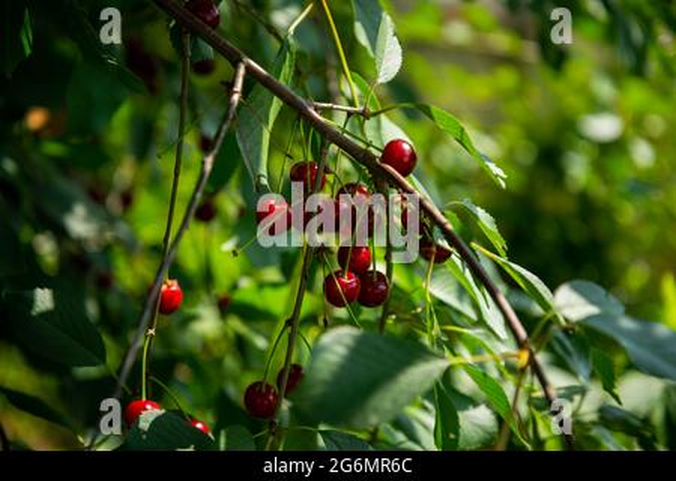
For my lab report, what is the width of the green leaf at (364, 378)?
around 44 millimetres
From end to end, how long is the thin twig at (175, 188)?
around 197 millimetres
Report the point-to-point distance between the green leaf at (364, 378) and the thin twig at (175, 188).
around 145 millimetres
